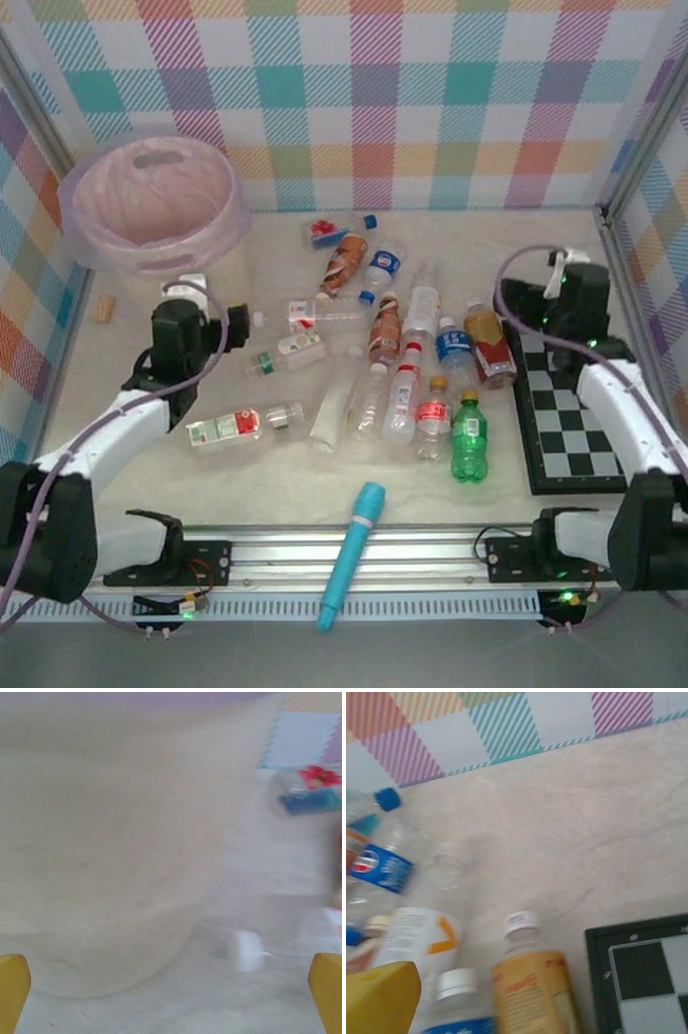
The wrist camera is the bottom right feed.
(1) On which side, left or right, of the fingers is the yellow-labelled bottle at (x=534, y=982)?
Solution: Left
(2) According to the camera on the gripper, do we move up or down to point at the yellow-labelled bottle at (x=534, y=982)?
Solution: Down
